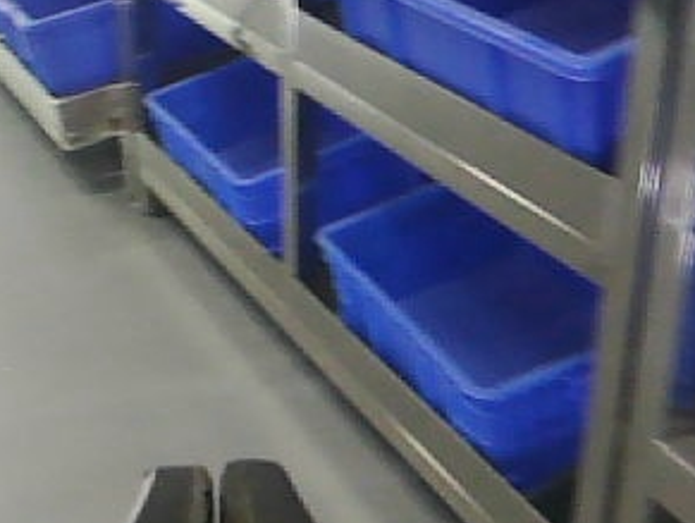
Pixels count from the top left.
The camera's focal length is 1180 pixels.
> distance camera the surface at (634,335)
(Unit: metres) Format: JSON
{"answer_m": 1.06}
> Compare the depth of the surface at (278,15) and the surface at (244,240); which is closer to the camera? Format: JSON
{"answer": "surface at (278,15)"}
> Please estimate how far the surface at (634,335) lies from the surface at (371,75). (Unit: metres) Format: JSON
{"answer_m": 0.45}
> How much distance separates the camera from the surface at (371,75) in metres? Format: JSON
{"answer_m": 1.34}
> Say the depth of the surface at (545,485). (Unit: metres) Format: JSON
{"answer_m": 1.35}
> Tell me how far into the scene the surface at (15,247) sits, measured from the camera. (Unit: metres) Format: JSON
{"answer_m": 2.14}
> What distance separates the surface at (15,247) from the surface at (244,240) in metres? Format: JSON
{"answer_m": 0.54}
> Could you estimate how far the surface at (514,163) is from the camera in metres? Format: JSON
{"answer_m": 1.17}
